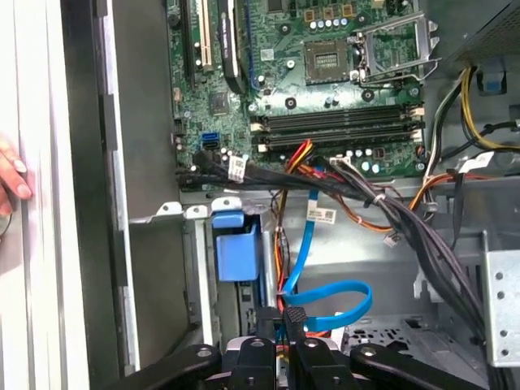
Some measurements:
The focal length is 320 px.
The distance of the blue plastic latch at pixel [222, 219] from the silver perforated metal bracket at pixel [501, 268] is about 5.9 inches.
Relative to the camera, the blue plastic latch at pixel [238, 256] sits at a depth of 7.3 inches.
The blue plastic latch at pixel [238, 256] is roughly 1.0 inches across.
